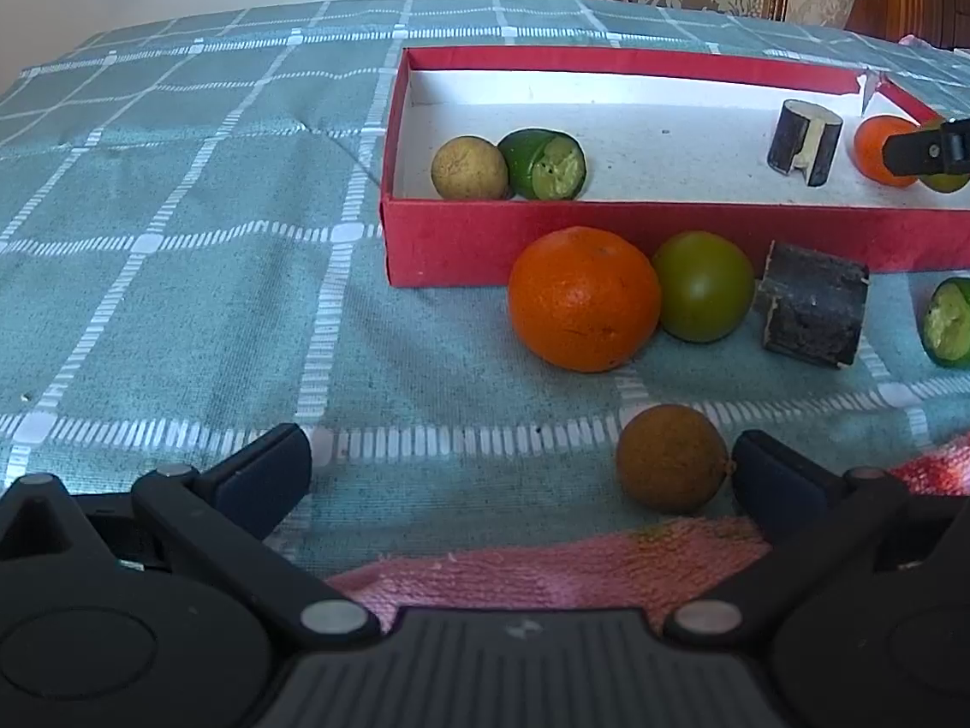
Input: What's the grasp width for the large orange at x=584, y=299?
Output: ~4.2 centimeters
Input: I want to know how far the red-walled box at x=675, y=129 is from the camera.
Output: ~33.6 centimeters
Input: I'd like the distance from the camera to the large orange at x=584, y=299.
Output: ~16.7 centimeters
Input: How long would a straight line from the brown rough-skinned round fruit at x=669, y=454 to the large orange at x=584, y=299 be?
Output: ~4.9 centimeters
